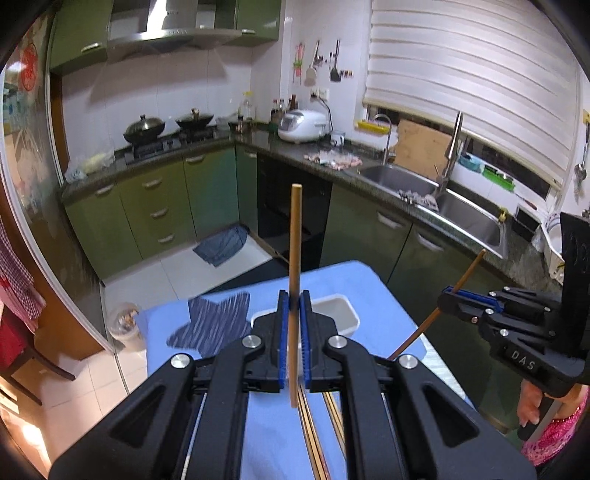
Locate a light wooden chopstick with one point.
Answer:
[295, 236]

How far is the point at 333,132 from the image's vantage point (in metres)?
1.395

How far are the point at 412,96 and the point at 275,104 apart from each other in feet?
3.510

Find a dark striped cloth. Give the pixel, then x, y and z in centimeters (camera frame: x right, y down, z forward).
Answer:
(214, 321), at (-17.0, 17.3, 45.3)

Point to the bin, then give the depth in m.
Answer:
(347,314), 0.323 m

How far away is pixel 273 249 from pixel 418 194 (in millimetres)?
1094

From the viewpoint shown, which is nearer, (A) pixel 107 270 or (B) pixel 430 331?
(B) pixel 430 331

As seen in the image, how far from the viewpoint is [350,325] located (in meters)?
0.311

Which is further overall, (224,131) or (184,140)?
(224,131)

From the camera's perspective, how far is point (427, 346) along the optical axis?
411 mm

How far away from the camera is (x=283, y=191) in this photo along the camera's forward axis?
1294 mm

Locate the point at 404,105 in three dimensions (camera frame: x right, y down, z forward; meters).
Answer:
(0.690, -0.847, 1.088)

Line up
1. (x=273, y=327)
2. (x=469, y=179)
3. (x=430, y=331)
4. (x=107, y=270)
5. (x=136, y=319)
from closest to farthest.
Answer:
1. (x=273, y=327)
2. (x=136, y=319)
3. (x=430, y=331)
4. (x=469, y=179)
5. (x=107, y=270)

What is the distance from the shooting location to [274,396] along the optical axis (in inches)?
13.26

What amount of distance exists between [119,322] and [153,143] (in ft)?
3.895

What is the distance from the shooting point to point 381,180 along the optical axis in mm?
945

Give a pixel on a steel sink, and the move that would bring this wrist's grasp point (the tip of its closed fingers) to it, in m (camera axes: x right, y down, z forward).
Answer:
(461, 211), offset (0.766, -0.177, 0.683)

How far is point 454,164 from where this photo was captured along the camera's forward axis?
0.910m

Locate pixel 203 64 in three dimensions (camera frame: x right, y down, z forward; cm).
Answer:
(-76.0, -151.2, 138.1)

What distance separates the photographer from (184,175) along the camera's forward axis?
1.348 metres

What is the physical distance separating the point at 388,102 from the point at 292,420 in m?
1.594
